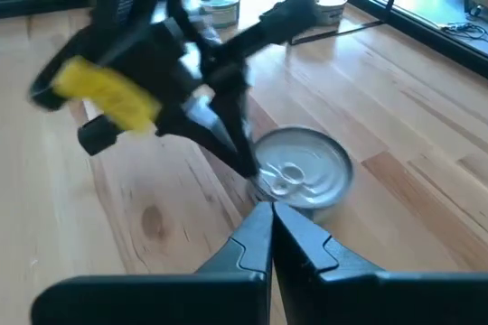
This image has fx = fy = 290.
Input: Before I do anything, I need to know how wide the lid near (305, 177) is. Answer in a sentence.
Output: It's about 80 millimetres across.
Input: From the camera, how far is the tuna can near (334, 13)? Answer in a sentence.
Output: The tuna can near (334, 13) sits about 475 millimetres away.
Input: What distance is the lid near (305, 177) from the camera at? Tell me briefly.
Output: 251 millimetres, roughly.
